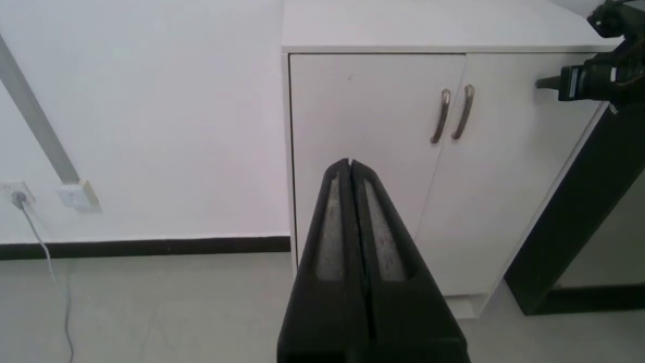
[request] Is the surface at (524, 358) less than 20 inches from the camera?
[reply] no
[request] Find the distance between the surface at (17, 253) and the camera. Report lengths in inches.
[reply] 41.0 inches
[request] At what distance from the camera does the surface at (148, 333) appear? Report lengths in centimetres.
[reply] 91.7 centimetres
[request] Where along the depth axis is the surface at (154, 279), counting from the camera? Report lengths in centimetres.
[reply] 102.4 centimetres
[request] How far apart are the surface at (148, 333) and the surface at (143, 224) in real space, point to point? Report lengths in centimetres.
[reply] 29.2 centimetres
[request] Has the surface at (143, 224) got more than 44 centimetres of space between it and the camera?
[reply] yes
